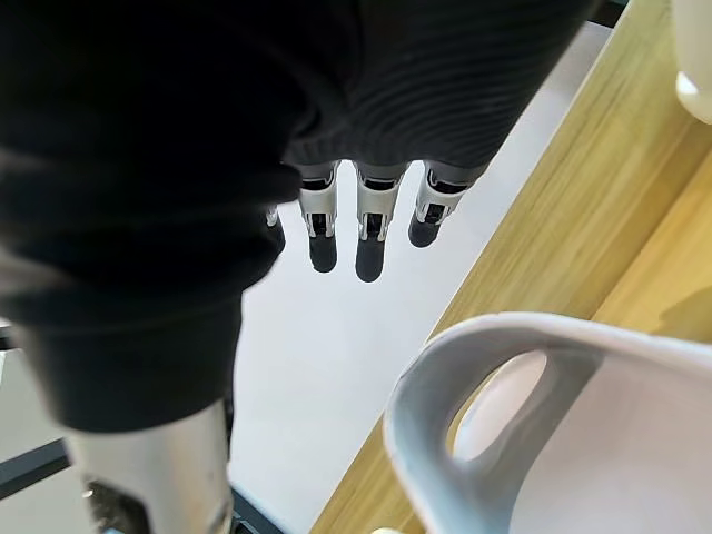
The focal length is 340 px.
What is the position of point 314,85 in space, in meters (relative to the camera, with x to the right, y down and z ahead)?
(-0.005, -0.029, 0.049)

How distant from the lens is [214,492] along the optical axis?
0.074 metres

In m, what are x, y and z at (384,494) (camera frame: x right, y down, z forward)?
(0.032, 0.183, 0.286)

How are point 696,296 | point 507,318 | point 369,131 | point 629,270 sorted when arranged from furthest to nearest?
point 629,270, point 696,296, point 507,318, point 369,131

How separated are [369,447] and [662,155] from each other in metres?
0.289

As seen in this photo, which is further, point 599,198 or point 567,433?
point 599,198

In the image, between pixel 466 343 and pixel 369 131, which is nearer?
pixel 369 131

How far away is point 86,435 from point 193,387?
1.9 cm

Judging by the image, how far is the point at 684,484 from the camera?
11.3 centimetres

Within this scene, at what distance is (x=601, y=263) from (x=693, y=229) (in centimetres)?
4.5

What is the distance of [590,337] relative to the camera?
0.335 feet

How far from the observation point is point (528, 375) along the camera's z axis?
0.137m

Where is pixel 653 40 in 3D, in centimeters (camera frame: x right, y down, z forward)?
(17.9, -14.0, 18.8)

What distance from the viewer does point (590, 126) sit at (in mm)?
207

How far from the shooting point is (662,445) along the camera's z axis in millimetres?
120

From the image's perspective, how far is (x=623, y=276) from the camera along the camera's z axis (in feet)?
0.642

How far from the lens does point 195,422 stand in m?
0.065

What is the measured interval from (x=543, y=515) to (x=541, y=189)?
0.185 metres

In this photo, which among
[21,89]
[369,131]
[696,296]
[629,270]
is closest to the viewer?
[21,89]

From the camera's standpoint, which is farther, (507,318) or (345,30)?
(507,318)

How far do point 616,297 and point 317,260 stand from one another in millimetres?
176

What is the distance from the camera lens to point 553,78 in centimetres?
25.0

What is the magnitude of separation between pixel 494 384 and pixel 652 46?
0.712 feet
